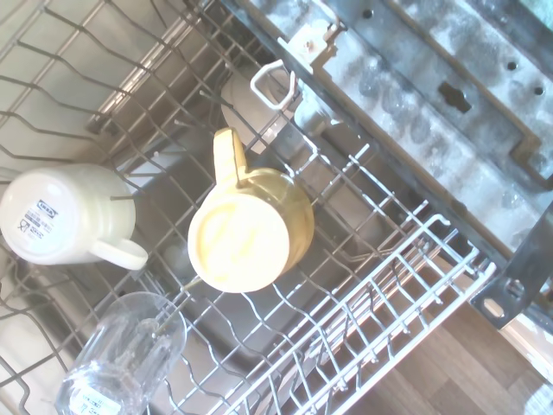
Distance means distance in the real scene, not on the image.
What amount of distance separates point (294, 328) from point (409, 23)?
337mm

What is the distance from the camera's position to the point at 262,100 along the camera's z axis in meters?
0.514

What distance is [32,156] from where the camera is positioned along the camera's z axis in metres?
0.516

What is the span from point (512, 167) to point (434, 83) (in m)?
0.059

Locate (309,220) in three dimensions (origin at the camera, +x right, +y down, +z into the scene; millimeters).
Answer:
(22, 8, 444)

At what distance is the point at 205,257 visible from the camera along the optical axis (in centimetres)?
39.8

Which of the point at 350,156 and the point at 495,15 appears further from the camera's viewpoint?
the point at 350,156

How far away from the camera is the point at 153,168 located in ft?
1.779

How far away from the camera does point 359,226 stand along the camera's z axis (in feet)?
1.633

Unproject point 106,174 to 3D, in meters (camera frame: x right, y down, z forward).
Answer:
(-0.175, -0.036, 0.514)

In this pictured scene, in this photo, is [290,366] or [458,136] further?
[290,366]

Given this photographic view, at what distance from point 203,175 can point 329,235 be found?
144 mm

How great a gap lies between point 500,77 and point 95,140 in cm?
41.5

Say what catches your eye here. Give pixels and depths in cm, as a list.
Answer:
- yellow mug [251, 231]: 38.8 cm

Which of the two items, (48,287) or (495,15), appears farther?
(48,287)

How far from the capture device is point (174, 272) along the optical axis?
53.5 centimetres

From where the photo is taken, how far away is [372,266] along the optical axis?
1.653ft

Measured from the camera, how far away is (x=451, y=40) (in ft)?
0.884
